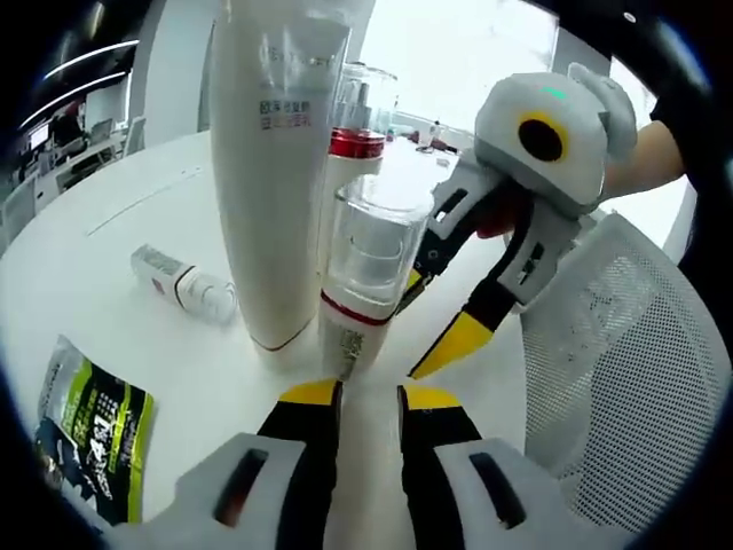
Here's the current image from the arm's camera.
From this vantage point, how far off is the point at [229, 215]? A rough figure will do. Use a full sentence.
The estimated depth of the point at [229, 215] from the camera is 0.07 metres.
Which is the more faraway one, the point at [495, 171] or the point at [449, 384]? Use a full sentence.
In this photo, of the point at [495, 171] and the point at [449, 384], the more distant one is the point at [449, 384].
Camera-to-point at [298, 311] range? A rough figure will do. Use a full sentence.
The point at [298, 311] appears at a camera distance of 0.12 metres.
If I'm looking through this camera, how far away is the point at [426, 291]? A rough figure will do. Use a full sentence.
From the lens, the point at [426, 291] is about 0.23 metres away.
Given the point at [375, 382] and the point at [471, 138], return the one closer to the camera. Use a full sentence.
Comparing how far the point at [375, 382] and the point at [471, 138] are from the camera, the nearer is the point at [375, 382].
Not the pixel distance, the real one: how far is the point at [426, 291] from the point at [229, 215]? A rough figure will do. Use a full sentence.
The actual distance between the point at [426, 291] and the point at [229, 215] is close to 0.19 metres.
